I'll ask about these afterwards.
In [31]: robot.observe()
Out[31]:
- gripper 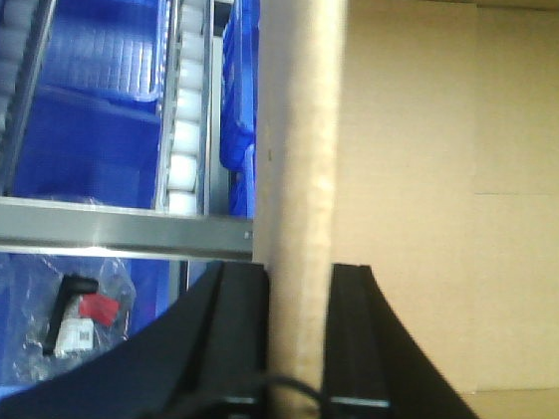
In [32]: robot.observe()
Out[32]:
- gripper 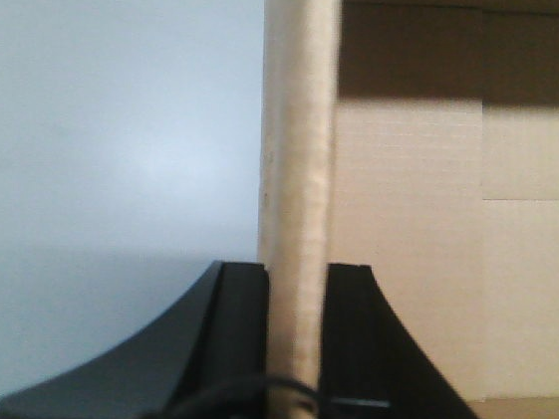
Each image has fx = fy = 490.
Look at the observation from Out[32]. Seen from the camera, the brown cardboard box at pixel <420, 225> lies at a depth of 31.0 centimetres.
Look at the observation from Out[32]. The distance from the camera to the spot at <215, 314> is 9.5 centimetres.
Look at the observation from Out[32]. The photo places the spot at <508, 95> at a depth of 32.5 centimetres.
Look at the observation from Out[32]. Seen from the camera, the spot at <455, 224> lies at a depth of 31.6 centimetres.
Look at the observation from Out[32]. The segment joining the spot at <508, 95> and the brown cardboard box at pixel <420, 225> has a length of 10.8 centimetres.
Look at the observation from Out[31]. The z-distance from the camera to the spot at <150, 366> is 7.5 centimetres.
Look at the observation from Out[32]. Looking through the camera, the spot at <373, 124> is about 30.7 centimetres away.
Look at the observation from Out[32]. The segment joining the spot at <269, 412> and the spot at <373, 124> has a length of 24.6 centimetres.
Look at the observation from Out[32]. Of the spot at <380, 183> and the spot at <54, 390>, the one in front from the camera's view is the spot at <54, 390>.
